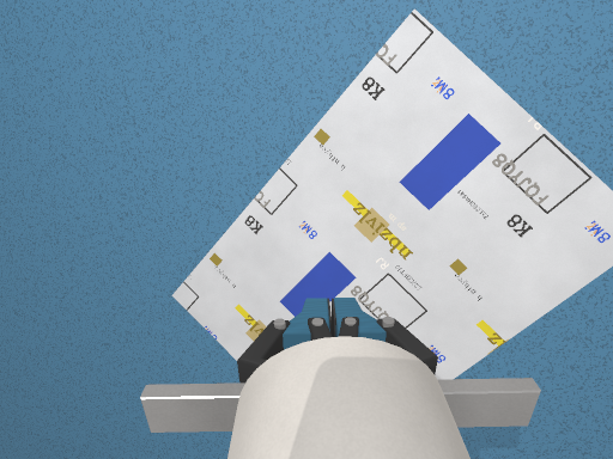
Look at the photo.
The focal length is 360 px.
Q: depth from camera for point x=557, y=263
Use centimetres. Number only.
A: 24.4
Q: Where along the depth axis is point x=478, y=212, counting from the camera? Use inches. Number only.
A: 9.9
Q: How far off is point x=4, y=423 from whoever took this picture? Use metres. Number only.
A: 0.431
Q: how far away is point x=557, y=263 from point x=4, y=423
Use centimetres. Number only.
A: 59.9
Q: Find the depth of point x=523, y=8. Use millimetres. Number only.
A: 221
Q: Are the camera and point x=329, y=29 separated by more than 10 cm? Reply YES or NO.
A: YES
